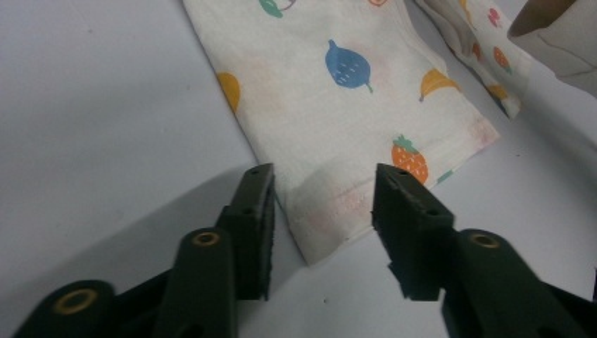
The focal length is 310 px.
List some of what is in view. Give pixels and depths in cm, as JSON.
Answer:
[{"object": "white sleeve", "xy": [562, 42], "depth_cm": 18.4}, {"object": "cloth", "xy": [338, 85], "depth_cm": 15.0}]

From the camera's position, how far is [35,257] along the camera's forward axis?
75mm

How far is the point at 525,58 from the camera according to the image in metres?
0.294

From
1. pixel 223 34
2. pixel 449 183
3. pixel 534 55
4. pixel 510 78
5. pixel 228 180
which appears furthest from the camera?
pixel 510 78

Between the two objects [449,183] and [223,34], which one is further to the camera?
[449,183]

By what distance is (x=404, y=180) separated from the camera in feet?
0.283

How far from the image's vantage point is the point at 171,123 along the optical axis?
0.104m

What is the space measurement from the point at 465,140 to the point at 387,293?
113 mm

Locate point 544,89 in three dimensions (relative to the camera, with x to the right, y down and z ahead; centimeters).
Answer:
(23.7, -7.6, 28.9)

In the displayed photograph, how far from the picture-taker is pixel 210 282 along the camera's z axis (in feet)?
0.175

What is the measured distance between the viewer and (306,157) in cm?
12.3

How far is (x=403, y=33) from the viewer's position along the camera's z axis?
0.634 ft

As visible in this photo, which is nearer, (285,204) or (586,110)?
(285,204)

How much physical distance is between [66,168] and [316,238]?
7.9cm

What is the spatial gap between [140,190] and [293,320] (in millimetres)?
63

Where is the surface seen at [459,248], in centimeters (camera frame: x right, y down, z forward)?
(3.4, 1.7, 6.3)

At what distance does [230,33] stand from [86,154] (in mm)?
75

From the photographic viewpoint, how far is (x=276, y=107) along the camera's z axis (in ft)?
0.415
